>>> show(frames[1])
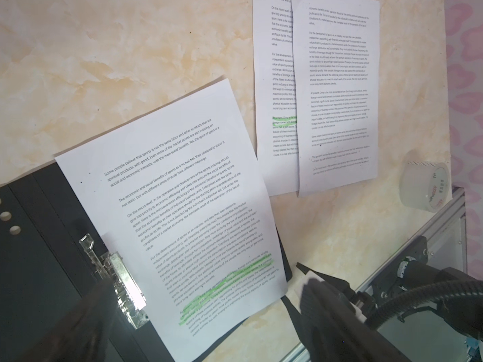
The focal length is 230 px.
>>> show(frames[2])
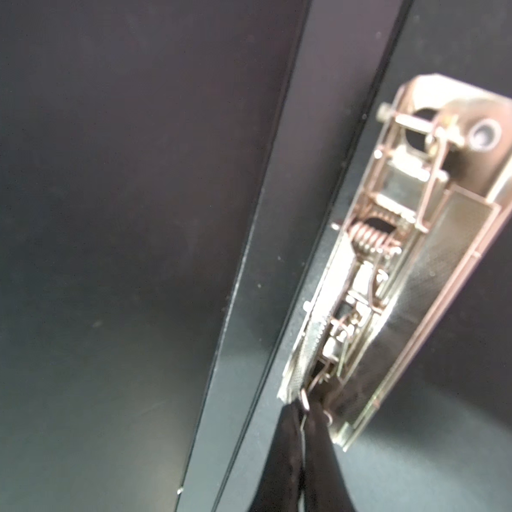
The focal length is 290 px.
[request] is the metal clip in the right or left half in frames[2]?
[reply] right
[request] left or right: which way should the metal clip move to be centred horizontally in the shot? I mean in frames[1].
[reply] right
